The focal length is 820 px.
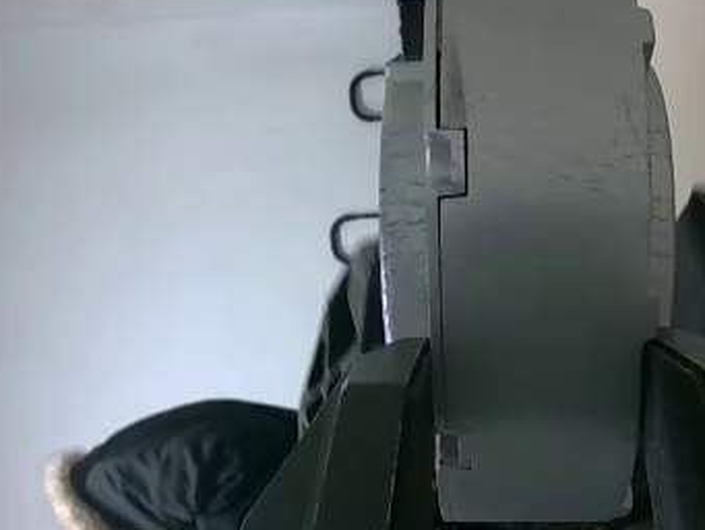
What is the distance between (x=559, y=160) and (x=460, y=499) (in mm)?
46

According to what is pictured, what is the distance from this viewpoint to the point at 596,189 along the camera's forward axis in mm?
90

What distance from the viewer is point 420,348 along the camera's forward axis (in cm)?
9.3

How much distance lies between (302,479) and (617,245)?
4.4 cm

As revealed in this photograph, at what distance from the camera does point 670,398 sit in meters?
0.082

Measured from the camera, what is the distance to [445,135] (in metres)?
0.093

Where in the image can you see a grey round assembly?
(532,210)

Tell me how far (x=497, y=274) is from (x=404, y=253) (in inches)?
0.52

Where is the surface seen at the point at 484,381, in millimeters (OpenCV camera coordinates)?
(16, 14, 95)

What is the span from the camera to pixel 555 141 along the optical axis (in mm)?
92

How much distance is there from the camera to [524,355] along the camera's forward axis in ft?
0.306

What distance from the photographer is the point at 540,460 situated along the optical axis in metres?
0.099

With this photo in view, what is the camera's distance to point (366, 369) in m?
0.087

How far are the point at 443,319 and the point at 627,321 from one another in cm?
2.1

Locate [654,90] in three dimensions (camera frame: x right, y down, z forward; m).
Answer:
(0.036, -0.021, 0.095)
